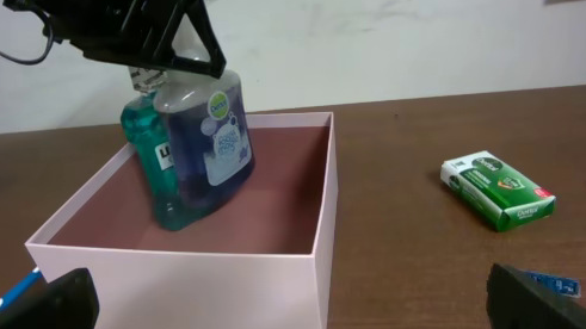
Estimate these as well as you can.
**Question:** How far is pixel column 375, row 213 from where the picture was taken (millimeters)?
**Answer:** 386 mm

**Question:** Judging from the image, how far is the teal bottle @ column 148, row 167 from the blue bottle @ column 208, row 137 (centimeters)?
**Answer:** 8.2 cm

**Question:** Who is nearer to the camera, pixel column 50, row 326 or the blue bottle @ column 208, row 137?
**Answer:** Pixel column 50, row 326

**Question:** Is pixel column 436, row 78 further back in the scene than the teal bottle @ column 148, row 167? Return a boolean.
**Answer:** True

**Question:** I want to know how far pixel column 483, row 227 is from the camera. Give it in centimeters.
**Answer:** 35.5 cm

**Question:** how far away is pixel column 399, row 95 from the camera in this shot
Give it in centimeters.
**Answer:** 62.1 cm

